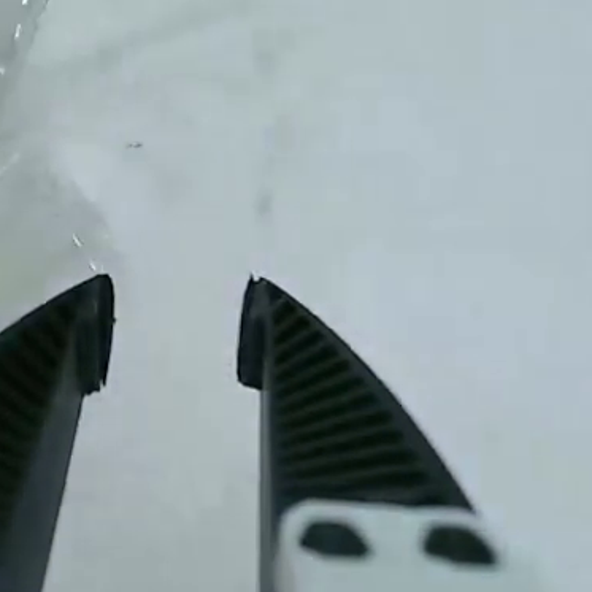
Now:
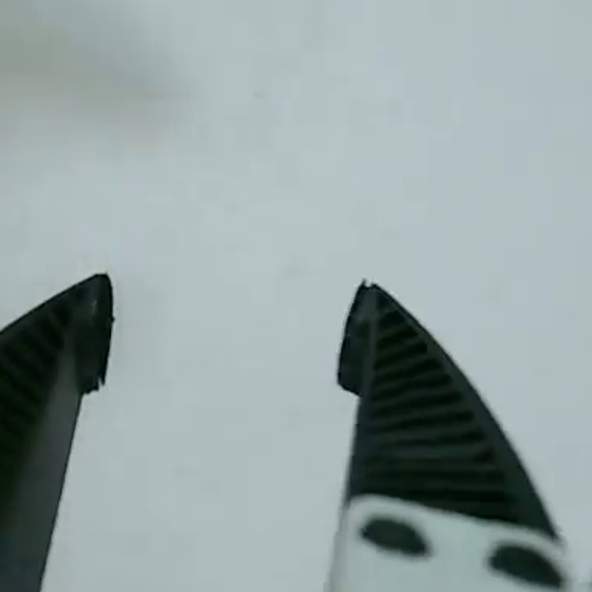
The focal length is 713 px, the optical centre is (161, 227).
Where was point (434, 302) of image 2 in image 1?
out of view
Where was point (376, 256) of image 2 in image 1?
out of view
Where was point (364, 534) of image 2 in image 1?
on the gripper
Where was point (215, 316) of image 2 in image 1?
out of view
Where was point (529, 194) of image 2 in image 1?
out of view
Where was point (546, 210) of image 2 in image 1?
out of view
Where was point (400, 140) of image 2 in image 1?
out of view
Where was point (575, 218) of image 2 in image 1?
out of view
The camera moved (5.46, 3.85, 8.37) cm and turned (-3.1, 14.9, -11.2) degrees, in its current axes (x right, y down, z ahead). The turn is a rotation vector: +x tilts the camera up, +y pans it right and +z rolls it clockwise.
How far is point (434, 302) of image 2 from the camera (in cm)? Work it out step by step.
Same point in image 1: out of view, so can't triangulate
Depth ≈ 21.4 cm
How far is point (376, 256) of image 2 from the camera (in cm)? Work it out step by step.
Same point in image 1: out of view, so can't triangulate
Depth ≈ 20.2 cm
